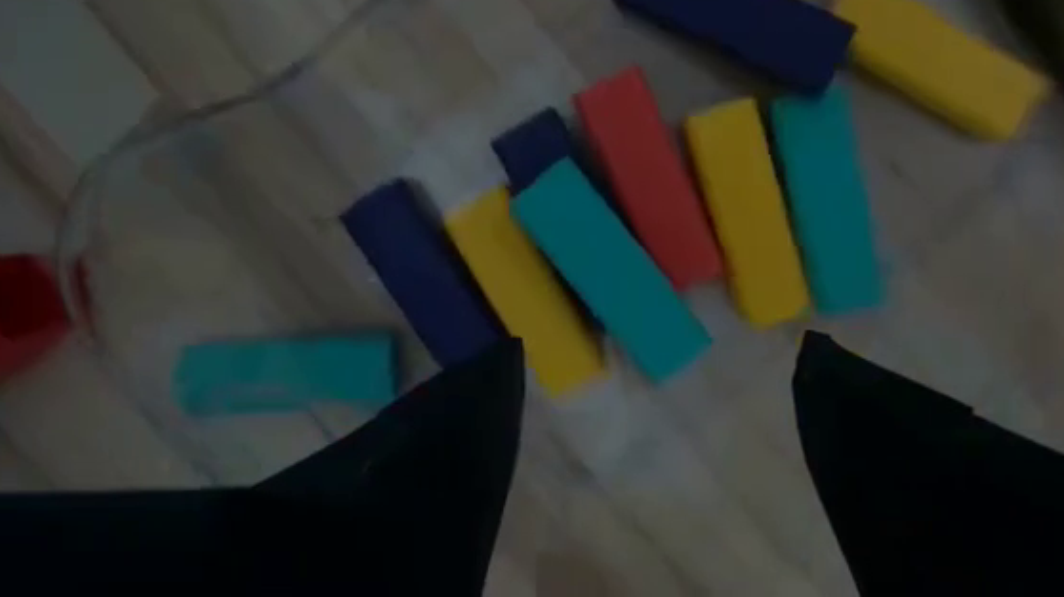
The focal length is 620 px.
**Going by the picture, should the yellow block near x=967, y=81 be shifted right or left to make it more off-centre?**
right

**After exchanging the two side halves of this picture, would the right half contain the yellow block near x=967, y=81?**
no

